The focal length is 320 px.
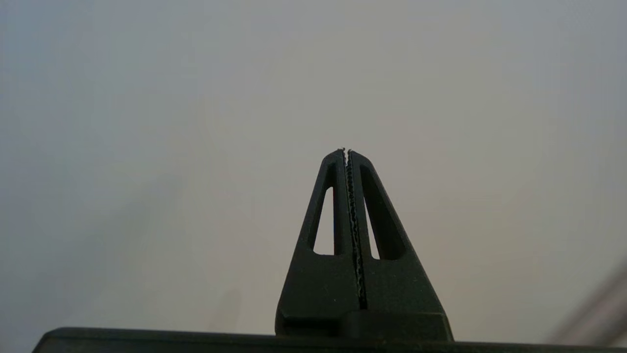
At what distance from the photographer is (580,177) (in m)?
0.292

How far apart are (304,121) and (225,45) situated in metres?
0.077

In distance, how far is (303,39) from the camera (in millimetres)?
212

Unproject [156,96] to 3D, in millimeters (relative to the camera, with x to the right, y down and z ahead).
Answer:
(-114, -59, 227)

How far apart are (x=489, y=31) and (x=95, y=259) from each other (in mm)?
397

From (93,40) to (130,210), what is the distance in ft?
0.469

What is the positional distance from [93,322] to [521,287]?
515 mm

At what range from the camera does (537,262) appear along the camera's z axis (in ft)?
1.165

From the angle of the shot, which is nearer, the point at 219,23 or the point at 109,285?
the point at 219,23

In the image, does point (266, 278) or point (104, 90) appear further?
point (266, 278)

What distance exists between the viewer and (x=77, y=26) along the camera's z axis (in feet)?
0.657

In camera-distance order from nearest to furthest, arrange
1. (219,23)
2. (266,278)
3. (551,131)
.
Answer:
1. (219,23)
2. (551,131)
3. (266,278)

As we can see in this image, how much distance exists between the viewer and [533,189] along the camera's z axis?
295 mm

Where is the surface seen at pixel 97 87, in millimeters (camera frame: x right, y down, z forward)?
(-153, -64, 221)

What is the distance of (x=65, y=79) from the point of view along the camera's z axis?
0.217 m

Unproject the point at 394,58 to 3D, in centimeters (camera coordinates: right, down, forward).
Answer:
(5.6, -8.4, 22.1)

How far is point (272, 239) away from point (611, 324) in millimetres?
504

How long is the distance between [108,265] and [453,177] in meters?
0.347

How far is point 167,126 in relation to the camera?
0.240 m

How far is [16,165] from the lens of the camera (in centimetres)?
25.2

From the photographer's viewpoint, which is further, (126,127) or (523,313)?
(523,313)

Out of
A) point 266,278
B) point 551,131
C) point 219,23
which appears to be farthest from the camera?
point 266,278

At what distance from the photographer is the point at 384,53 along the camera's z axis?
0.720ft
